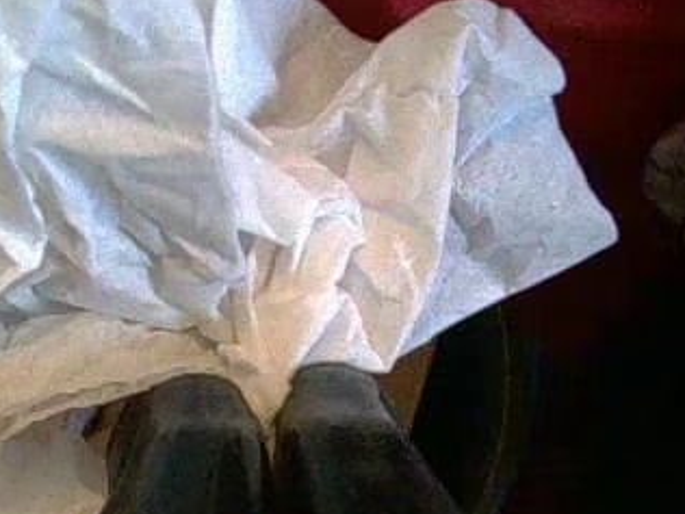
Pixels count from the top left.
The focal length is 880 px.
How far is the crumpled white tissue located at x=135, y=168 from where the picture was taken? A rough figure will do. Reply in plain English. The crumpled white tissue located at x=135, y=168 lies at roughly 9 centimetres from the camera.
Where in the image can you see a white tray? I can't spot any white tray.
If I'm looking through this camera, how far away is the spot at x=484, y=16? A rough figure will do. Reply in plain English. From the viewpoint of this photo, the spot at x=484, y=16 is 12 centimetres away.
